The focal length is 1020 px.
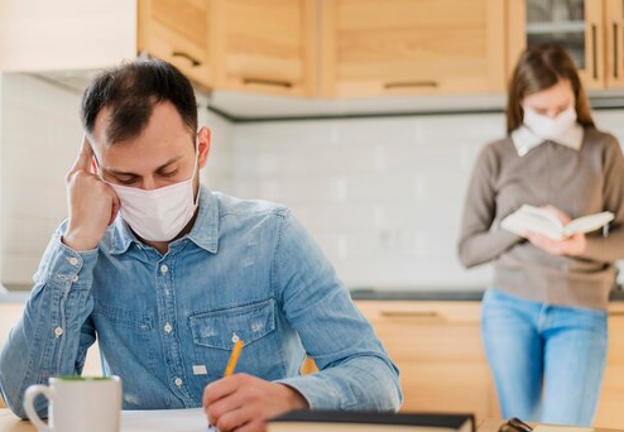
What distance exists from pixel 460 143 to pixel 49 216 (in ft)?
5.06

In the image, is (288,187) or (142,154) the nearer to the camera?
(142,154)

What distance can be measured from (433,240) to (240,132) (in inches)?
34.0

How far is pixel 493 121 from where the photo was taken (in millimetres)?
3819

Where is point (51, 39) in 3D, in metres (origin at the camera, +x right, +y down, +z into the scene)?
(-0.77, -0.52, 3.01)

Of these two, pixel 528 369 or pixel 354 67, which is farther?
pixel 354 67

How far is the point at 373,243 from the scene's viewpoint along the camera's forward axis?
3.88 metres

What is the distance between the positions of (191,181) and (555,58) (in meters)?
1.53

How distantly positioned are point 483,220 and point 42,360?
179 cm

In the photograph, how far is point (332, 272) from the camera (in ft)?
5.30

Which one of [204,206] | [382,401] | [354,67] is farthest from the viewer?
[354,67]

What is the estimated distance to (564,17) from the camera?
356 cm

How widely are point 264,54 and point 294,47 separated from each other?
0.14 meters

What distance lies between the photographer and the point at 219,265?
1.61 metres

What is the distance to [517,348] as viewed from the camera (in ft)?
9.06

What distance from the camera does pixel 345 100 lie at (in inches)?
145

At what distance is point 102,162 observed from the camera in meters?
1.57

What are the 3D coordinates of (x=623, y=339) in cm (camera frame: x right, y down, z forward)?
(95, 37, 311)

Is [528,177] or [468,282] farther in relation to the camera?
[468,282]

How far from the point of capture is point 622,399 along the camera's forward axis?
10.2 feet

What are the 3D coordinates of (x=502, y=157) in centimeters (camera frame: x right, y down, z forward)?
(56, -17, 300)

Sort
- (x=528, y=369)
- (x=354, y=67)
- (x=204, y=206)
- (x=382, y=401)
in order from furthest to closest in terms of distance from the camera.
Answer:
(x=354, y=67), (x=528, y=369), (x=204, y=206), (x=382, y=401)

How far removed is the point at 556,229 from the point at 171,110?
4.83 feet
